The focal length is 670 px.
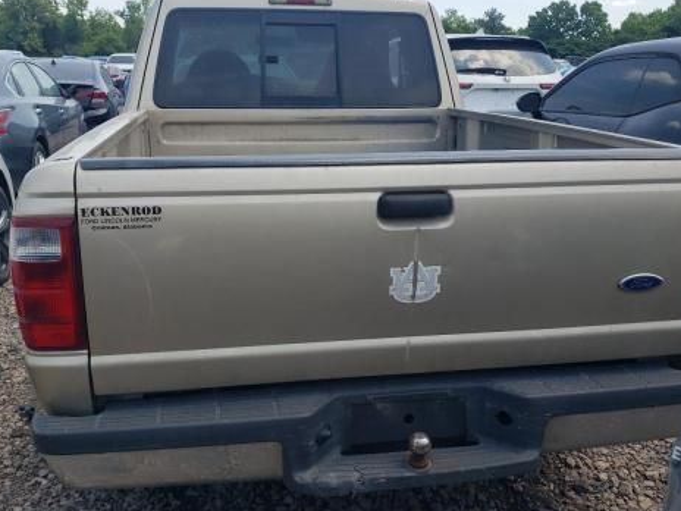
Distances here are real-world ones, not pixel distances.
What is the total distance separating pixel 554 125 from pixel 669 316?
1262 mm

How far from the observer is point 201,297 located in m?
1.95

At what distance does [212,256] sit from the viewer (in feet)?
6.31

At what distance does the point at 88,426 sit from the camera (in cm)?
196

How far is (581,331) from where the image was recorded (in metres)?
2.18

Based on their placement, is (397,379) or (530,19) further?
(530,19)

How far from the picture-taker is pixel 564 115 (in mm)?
5296

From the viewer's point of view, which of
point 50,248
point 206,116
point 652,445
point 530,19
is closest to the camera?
point 50,248

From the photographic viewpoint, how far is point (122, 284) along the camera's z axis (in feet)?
6.28

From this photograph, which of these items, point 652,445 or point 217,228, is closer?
point 217,228

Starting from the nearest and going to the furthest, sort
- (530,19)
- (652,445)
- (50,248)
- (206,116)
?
(50,248) < (652,445) < (206,116) < (530,19)

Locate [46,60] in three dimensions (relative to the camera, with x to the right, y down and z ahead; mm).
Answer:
(-5379, -3564, 12408)

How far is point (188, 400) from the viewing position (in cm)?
207

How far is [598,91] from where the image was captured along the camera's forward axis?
509 centimetres

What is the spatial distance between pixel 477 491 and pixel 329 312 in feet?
4.30

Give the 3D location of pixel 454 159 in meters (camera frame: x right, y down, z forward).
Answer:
(0.35, -0.30, 2.04)

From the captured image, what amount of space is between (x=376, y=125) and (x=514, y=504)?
2.30m

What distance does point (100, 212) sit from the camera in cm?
185

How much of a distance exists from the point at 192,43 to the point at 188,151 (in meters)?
0.64

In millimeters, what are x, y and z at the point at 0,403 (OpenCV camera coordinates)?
(-1793, 778, 3633)

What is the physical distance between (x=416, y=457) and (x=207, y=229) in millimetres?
936

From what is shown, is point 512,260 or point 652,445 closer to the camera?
point 512,260

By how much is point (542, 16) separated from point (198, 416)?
79.8 metres
